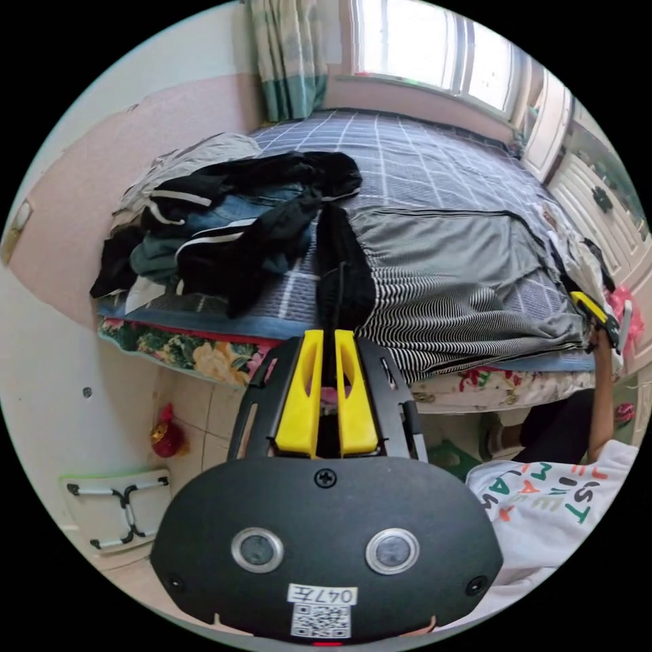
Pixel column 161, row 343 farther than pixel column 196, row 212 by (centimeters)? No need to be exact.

7 centimeters

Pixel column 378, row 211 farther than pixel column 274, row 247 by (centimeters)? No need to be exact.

11 centimeters

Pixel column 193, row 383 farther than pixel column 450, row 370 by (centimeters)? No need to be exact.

43 centimeters

